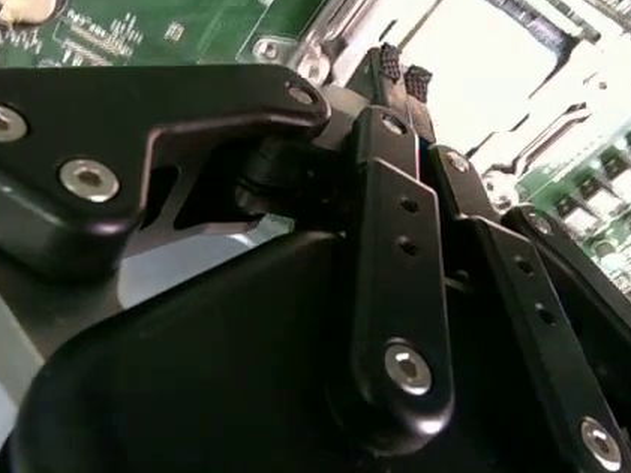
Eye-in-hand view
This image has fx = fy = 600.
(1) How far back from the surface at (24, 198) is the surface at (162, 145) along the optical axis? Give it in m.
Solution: 0.021m.
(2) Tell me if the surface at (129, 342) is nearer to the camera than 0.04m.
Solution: No.
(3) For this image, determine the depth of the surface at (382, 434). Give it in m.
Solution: 0.066m.
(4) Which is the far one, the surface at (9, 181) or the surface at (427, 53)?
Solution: The surface at (427, 53).
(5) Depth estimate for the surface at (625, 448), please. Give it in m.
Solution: 0.076m.
